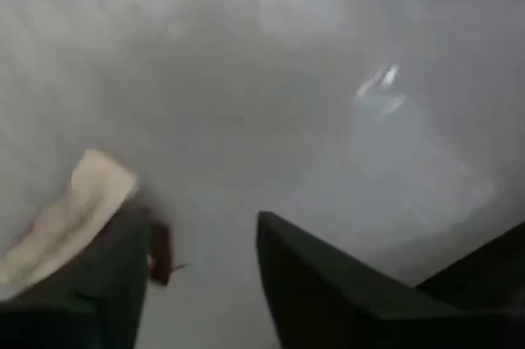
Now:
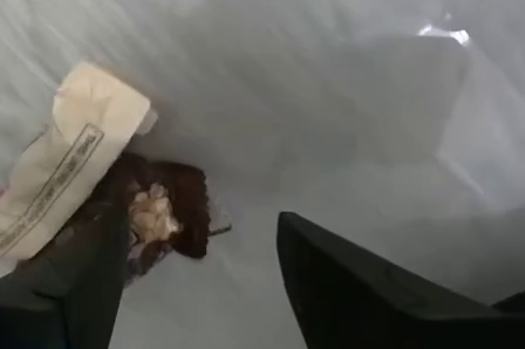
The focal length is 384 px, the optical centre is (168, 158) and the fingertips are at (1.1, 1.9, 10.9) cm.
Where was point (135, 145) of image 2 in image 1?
[122, 206]
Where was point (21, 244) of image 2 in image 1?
[38, 273]
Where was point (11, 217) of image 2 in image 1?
[31, 254]
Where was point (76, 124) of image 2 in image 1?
[88, 189]
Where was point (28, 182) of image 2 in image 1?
[49, 228]
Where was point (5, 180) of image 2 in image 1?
[27, 230]
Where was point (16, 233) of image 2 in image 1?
[35, 265]
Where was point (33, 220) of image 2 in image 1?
[50, 256]
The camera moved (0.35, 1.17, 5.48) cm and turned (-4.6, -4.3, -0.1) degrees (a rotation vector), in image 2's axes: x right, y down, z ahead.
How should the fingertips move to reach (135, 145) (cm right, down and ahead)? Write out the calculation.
Same point in image 1: (122, 206)
Lens distortion: small
Without the rotation = (122, 206) rotated by (4.6, 4.3, 0.1) degrees = (151, 175)
Shift in y = 175 − 145 = 30 px
Pixels from centre = 175 − 158 = 17 px
Depth = (focal length × move down − pixels from centre × move ahead) / shift = (384 × 1.17 − 17 × 5.48) / 30 = (449.28 − 93.16) / 30 = 356.12 / 30 = 11.9 cm
Right of the camera = (x − centre x) × depth / focal length = (135 − 168) × 11.9 / 384 = -1.0 cm
Down from the camera = (y − centre y) × depth / focal length = (145 − 158) × 11.9 / 384 = -0.4 cm
From the fingertips = (right, down, depth) − fingertips = (-1.0, -0.4, 11.9) − (1.1, 1.9, 10.9) = (-2.1, -2.3, 1.0) cm
Between the fingers? no
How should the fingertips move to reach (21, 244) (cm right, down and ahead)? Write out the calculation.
Same point in image 1: (38, 273)
Lens distortion: small
Without the rotation = (38, 273) rotated by (4.6, 4.3, 0.1) degrees = (71, 238)
Shift in x = 71 − 21 = 50 px
Pixels from centre = 71 − 168 = -97 px
Depth = (focal length × move right − pixels from centre × move ahead) / shift = (384 × 0.35 − (-97) × 5.48) / 50 = (134.4 − (-531.56)) / 50 = 665.96 / 50 = 13.3 cm
Right of the camera = (x − centre x) × depth / focal length = (21 − 168) × 13.3 / 384 = -5.1 cm
Down from the camera = (y − centre y) × depth / focal length = (244 − 158) × 13.3 / 384 = 3.0 cm
From the fingertips = (right, down, depth) − fingertips = (-5.1, 3.0, 13.3) − (1.1, 1.9, 10.9) = (-6.2, 1.1, 2.4) cm
Between the fingers? no
